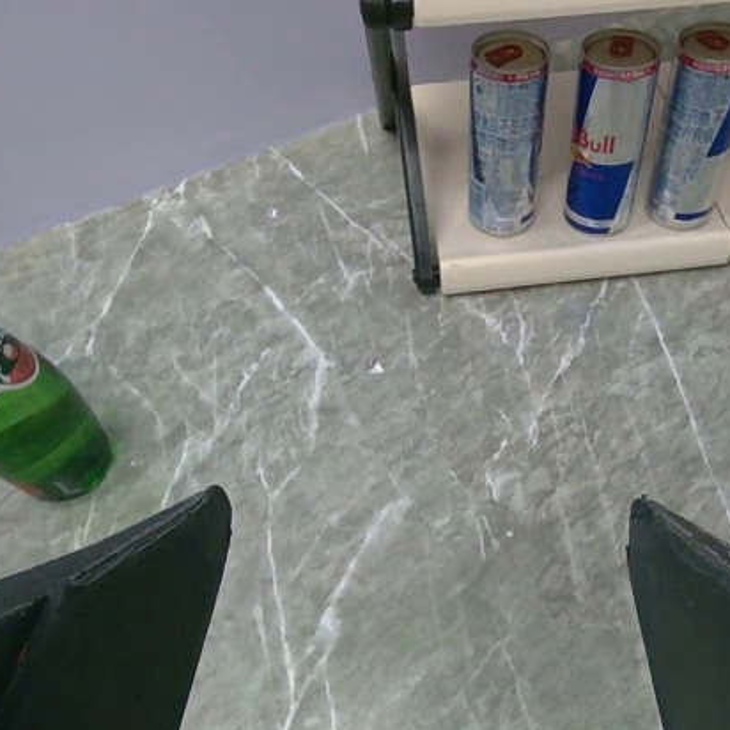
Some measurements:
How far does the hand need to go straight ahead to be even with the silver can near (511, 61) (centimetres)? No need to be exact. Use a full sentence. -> Along where the gripper points, the separation between its tips and the silver can near (511, 61) is 38 centimetres.
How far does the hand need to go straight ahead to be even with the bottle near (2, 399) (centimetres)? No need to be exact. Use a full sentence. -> Along where the gripper points, the separation between its tips and the bottle near (2, 399) is 17 centimetres.
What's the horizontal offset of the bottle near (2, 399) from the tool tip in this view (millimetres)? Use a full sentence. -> Seen from the wrist camera, the bottle near (2, 399) is offset from the fingertips by 242 millimetres to the left.
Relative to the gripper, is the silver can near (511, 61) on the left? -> No
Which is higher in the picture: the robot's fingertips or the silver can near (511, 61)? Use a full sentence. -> In the picture, the silver can near (511, 61) appears higher than the robot's fingertips.
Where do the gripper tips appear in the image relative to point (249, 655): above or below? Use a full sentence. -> The gripper tips appear above point (249, 655) in the image.
